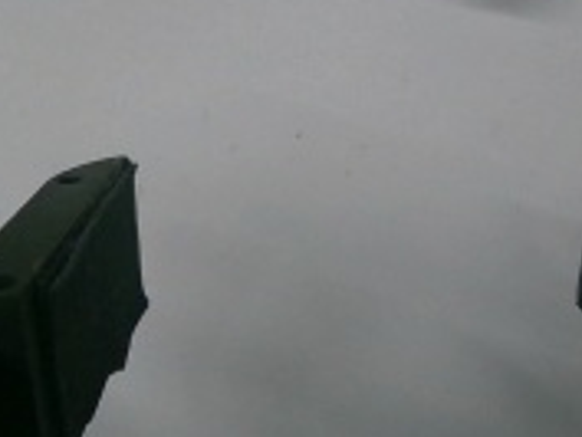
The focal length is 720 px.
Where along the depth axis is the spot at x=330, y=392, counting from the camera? Maybe 12.1 cm.
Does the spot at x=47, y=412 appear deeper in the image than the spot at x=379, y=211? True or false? false
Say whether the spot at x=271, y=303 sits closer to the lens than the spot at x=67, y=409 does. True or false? false
